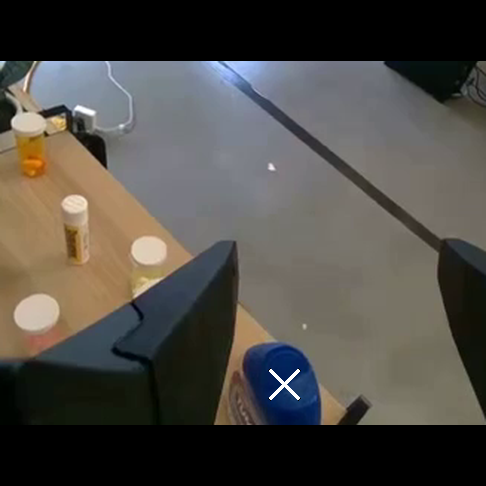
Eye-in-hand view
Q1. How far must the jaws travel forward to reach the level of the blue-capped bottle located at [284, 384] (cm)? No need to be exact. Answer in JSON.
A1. {"result_cm": 14}

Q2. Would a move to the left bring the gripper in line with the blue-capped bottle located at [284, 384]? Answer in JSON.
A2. {"result": true}

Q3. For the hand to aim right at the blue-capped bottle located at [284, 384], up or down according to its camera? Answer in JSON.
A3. {"result": "down"}

